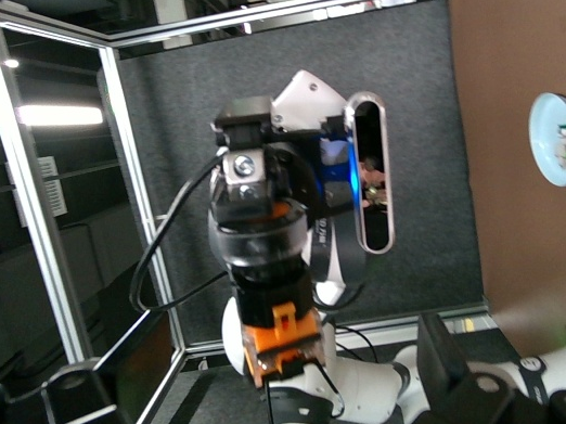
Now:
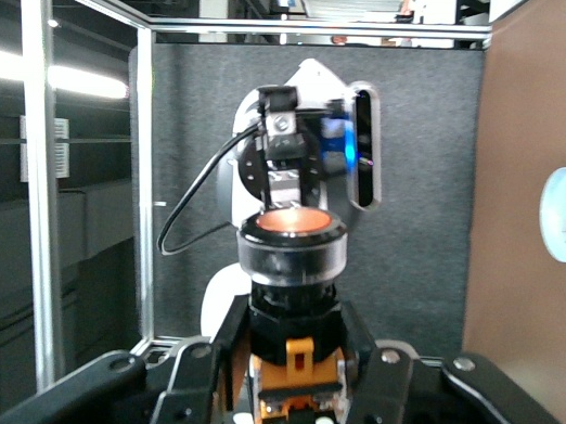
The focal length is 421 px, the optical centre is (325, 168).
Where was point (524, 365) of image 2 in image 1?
[543, 293]
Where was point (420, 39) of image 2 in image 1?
out of view
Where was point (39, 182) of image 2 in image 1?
[38, 225]
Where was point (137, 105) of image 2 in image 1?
[117, 127]
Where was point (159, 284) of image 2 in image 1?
[179, 295]
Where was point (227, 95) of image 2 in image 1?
[203, 97]
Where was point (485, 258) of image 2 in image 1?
[488, 201]
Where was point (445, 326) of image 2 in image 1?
[463, 275]
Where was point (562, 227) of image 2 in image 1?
[553, 152]
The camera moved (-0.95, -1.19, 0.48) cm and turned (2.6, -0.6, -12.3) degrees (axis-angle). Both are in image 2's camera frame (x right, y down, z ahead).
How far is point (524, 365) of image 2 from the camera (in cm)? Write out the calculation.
Same point in image 1: (543, 293)
Lens distortion: small
Corrected for the turn = (543, 293) rotated by (-2.6, 0.6, 12.3) degrees = (518, 360)
Parallax in x = 518 - 524 = -6 px, too small to triangulate
Estimated depth ≈ 100.8 cm
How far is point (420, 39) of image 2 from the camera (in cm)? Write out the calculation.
Same point in image 1: out of view, so can't triangulate
Estimated depth ≈ 143.5 cm
